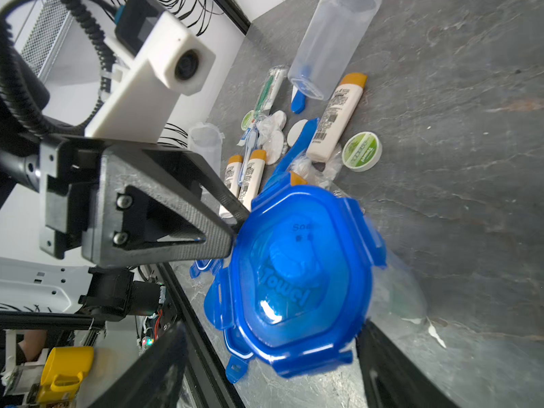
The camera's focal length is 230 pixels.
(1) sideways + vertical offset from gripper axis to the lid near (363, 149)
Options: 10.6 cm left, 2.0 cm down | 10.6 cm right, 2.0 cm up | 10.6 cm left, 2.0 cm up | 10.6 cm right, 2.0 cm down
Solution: 10.6 cm right, 2.0 cm up
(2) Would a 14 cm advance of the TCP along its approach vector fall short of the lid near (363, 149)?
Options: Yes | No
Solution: Yes
